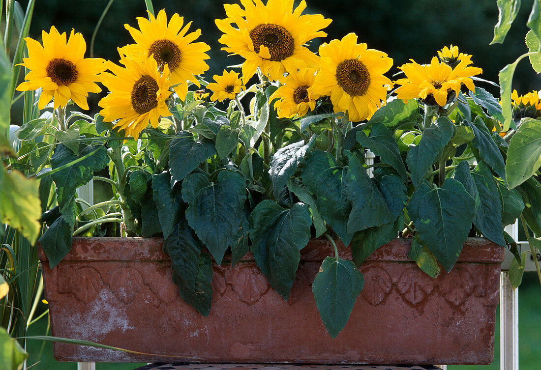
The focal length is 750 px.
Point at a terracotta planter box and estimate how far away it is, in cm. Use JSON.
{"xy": [258, 312], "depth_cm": 97.9}
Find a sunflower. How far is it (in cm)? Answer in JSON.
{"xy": [169, 48], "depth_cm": 97.8}
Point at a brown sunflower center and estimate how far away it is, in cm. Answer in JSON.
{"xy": [273, 40], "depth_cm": 95.9}
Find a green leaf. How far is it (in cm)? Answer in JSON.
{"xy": [279, 241], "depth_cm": 92.1}
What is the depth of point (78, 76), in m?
0.973
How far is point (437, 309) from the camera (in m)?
0.977
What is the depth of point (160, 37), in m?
0.981
